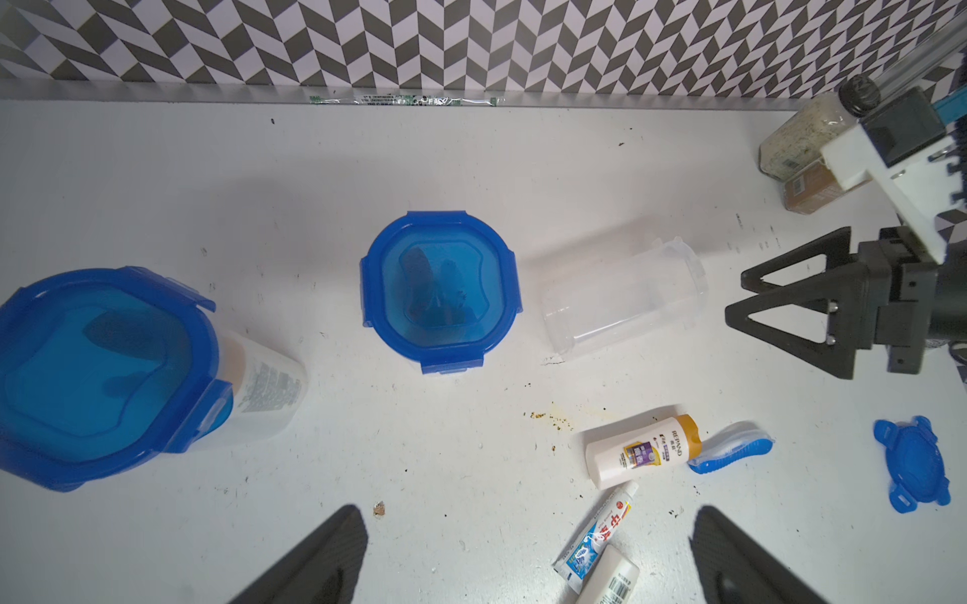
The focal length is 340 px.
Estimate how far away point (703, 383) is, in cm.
38.7
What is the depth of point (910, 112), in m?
0.19
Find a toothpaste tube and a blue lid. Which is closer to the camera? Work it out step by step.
Toothpaste tube: pixel (585, 548), depth: about 31.0 cm
Blue lid: pixel (438, 269), depth: about 19.7 cm
Comparison: 19.7 < 31.0
Closer to the camera: blue lid
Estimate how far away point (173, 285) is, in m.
0.16
